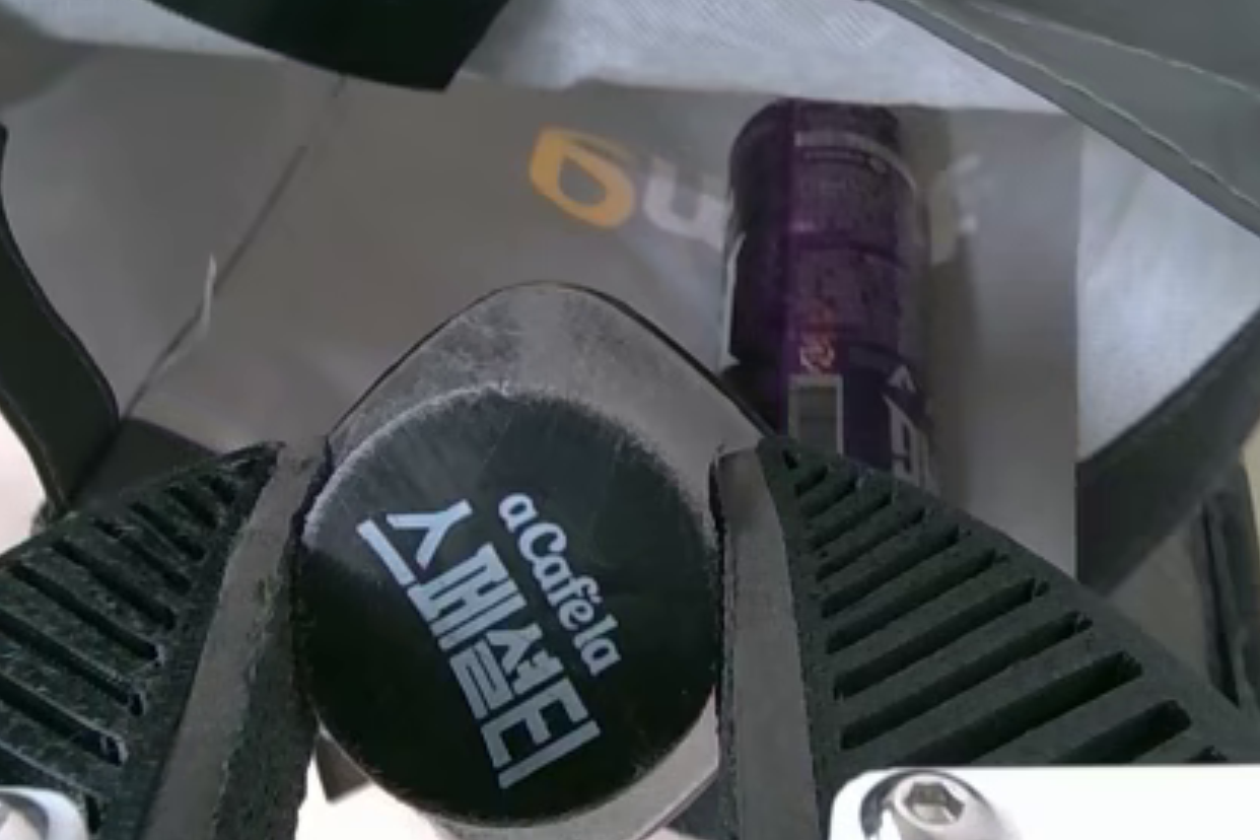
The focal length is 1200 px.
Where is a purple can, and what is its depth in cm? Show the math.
Position in the image: (826, 229)
Edges: (729, 296), (924, 291)
Size in the image = sqrt((924 - 729)^2 + (296 - 291)^2) = 195 px
Physical size ≈ 5.1 cm
Depth = focal length * physical size / size in the image = 1200 * 5.1 / 195 = 31.4 cm
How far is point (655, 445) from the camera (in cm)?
10.1
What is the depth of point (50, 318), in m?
0.224
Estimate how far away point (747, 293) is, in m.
0.318
